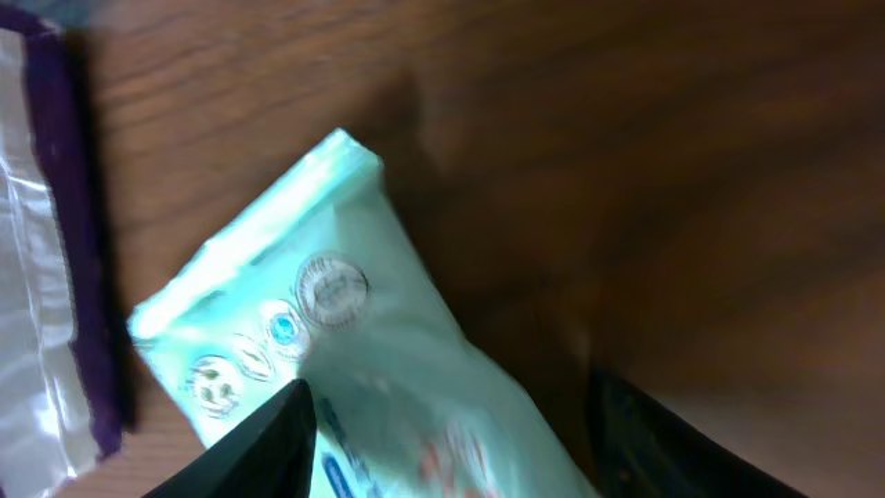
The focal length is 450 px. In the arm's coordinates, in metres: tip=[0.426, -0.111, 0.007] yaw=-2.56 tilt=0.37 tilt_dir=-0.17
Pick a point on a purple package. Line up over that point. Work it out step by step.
Purple package: at (60, 414)
Going straight down, the gripper lands at: (437, 411)
Offset right in the image ≈ -0.106 m
Offset up in the image ≈ -0.016 m
Image right, in the arm's axes = (cos(yaw), sin(yaw)) = (cos(-2.56), sin(-2.56)) = (-0.836, -0.549)
Image up, in the arm's axes = (-sin(yaw), cos(yaw)) = (0.549, -0.836)
Move = offset right × image right + offset up × image up = -0.106 × (-0.836, -0.549) + (-0.016) × (0.549, -0.836) = (0.080, 0.072) m
Goal = tip + move = (0.426, -0.111) + (0.080, 0.072) = (0.506, -0.039) m
Length of the move = √(0.080² + 0.072²) = 0.108 m
Lined up before the move (within 0.02 m)? 0.108 ≥ 0.02, so no
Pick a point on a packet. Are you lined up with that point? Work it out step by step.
Packet: at (302, 299)
Going straight down, the gripper lands at: (437, 411)
Offset right in the image ≈ -0.028 m
Offset up in the image ≈ 0.023 m
Image right, in the arm's axes = (cos(yaw), sin(yaw)) = (cos(-2.56), sin(-2.56)) = (-0.836, -0.549)
Image up, in the arm's axes = (-sin(yaw), cos(yaw)) = (0.549, -0.836)
Move = offset right × image right + offset up × image up = -0.028 × (-0.836, -0.549) + 0.023 × (0.549, -0.836) = (0.036, -0.004) m
Goal = tip + move = (0.426, -0.111) + (0.036, -0.004) = (0.462, -0.115) m
Length of the move = √(0.036² + (-0.004)²) = 0.036 m
Lined up (within 0.02 m)? 0.036 ≥ 0.02, so no
